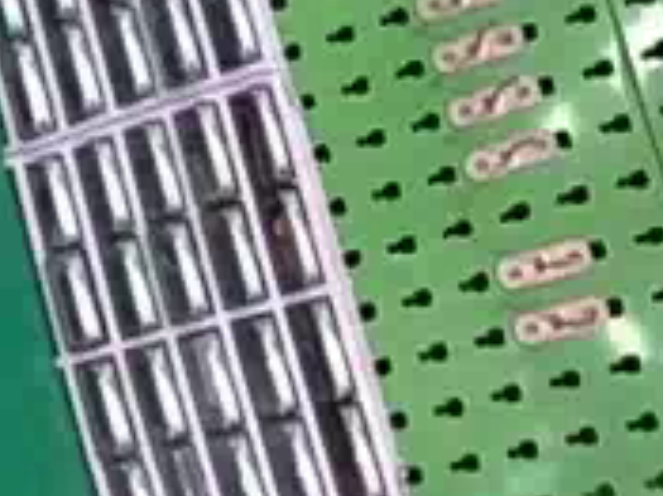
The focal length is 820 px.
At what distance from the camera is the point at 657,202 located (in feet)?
2.386

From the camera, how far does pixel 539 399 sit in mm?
728

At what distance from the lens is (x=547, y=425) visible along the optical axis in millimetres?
727

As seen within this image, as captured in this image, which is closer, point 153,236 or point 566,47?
point 153,236

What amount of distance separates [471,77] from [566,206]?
13.8cm

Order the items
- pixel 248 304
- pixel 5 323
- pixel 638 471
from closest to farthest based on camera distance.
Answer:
pixel 5 323
pixel 248 304
pixel 638 471

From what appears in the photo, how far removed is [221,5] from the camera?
610 mm

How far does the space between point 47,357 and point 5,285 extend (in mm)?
66

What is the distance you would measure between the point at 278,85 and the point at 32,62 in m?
0.195

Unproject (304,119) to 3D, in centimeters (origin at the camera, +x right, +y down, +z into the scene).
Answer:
(-2.6, -11.7, 75.3)

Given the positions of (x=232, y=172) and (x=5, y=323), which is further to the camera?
(x=232, y=172)

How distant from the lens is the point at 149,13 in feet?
2.009

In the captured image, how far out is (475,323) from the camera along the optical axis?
735mm

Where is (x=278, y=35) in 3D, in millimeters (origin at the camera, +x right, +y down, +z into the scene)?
(-51, -195, 757)

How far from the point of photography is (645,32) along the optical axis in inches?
28.91

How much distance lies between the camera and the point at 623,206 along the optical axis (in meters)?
0.730

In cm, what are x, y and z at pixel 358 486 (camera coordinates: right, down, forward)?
(1.7, 17.1, 59.1)

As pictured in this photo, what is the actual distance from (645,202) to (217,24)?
1.276ft

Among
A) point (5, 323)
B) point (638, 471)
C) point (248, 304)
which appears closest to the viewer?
point (5, 323)

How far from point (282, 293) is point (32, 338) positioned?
0.612 feet

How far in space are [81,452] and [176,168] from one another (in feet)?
0.746

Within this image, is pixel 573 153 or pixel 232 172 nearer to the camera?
pixel 232 172

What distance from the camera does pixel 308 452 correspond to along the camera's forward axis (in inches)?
23.36
